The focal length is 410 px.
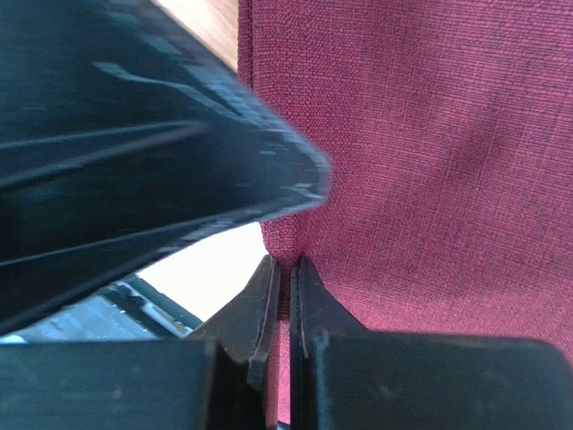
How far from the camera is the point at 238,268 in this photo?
210 millimetres

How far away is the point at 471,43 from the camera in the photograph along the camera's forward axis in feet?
0.391

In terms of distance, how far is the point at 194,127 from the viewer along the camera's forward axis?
2.96 inches

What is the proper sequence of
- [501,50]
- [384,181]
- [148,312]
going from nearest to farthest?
1. [501,50]
2. [384,181]
3. [148,312]

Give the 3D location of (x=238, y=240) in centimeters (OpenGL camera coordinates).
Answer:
(-2.3, -1.3, -20.2)

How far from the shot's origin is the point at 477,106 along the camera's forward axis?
0.404 ft

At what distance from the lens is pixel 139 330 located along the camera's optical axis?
10.65 inches

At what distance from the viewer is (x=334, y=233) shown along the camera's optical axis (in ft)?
0.498

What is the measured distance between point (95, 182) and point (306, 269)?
7.2 centimetres

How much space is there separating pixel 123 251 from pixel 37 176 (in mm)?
20

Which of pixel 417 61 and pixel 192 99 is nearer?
pixel 192 99

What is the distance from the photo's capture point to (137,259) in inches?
3.09

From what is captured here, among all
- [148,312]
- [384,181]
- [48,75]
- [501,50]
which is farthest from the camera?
[148,312]

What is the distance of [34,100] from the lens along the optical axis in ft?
0.204

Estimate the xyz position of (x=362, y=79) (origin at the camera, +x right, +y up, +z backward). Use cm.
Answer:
(2.5, 4.4, -13.4)

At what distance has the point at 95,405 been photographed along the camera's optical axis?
31 mm

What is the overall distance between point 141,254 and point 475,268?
0.363 feet

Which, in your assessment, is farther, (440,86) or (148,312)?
(148,312)

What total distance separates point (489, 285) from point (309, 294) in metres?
0.073

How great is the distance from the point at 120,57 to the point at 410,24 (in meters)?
0.092

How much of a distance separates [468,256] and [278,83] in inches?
3.41

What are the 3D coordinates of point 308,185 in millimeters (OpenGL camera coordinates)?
(5, 7, -95)
